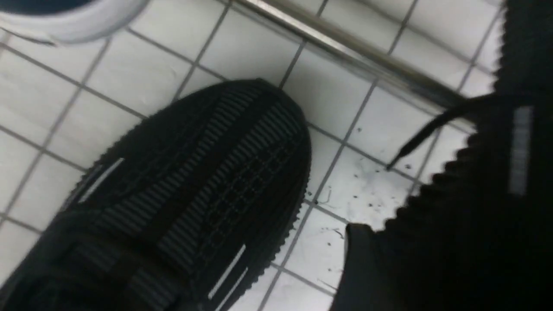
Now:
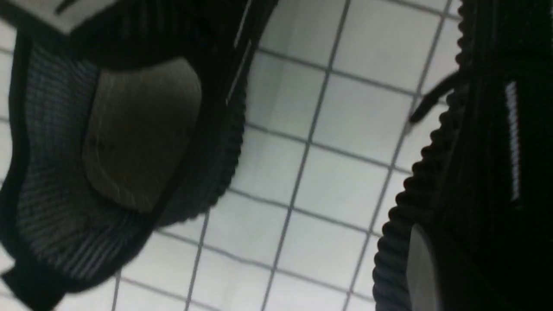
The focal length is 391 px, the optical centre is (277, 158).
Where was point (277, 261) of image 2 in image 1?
out of view
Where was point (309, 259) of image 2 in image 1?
out of view
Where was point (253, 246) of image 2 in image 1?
out of view
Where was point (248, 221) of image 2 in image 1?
out of view
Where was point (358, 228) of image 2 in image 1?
out of view
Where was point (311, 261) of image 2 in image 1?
out of view
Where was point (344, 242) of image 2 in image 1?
out of view
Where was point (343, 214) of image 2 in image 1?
out of view
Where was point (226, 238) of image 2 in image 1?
out of view
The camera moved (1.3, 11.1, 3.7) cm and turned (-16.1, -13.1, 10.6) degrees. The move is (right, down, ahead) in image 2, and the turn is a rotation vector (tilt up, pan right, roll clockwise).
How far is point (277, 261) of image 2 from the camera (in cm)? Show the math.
Match in image 1: out of view, so can't triangulate
Depth ≈ 22.7 cm
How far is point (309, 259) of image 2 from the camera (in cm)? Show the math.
Match in image 1: out of view, so can't triangulate
Depth ≈ 22.4 cm
